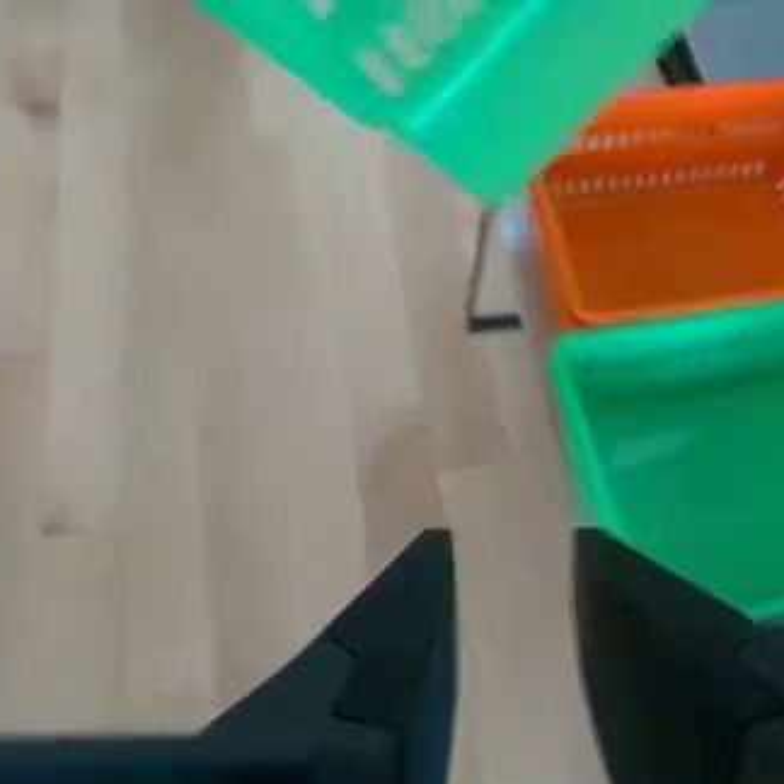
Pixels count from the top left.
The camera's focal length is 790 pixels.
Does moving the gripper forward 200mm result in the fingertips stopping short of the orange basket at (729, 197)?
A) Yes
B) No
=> A
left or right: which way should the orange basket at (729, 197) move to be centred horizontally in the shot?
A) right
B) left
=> B
